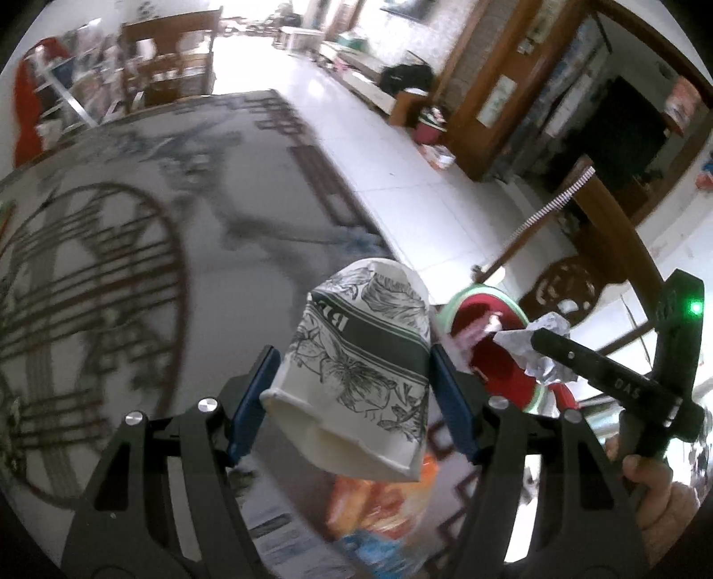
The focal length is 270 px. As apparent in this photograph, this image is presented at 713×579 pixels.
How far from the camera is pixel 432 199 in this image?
1732 mm

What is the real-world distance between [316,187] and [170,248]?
8.04 inches

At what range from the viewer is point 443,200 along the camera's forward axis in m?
1.768

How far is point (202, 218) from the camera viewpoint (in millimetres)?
278

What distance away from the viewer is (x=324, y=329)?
100mm

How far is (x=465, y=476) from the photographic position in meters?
0.203

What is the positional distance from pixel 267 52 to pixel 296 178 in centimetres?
430.0

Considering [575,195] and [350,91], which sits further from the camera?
[350,91]

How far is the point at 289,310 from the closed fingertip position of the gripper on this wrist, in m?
0.138

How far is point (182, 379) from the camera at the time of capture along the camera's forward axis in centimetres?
18.9

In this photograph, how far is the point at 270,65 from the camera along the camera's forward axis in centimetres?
251.8

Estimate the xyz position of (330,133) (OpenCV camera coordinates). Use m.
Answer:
(-0.181, -1.095, 1.843)

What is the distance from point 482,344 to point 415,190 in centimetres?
141.3

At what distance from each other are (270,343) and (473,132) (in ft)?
7.678

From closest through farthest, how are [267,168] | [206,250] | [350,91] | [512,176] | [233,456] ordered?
[233,456], [206,250], [267,168], [512,176], [350,91]

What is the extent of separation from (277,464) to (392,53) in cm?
334.8

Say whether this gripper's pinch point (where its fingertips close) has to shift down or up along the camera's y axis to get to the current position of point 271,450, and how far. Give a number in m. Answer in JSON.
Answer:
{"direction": "down", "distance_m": 0.103}

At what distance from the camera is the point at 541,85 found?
1.293 meters

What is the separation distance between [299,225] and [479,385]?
0.270m

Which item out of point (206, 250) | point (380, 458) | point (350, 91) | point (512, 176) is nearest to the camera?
point (380, 458)

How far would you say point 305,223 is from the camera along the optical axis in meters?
0.314

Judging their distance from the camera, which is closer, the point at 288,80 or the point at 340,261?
the point at 340,261

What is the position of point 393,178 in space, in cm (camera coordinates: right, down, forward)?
(25.7, -67.2, 172.5)

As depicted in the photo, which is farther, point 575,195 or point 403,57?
point 403,57

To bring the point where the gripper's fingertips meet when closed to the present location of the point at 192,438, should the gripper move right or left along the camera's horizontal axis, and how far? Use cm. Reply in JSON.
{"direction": "left", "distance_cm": 4.4}

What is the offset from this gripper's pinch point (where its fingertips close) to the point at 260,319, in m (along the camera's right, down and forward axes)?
(-0.086, 0.002, 0.110)

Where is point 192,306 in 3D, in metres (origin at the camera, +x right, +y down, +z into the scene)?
(-0.152, 0.025, 0.224)
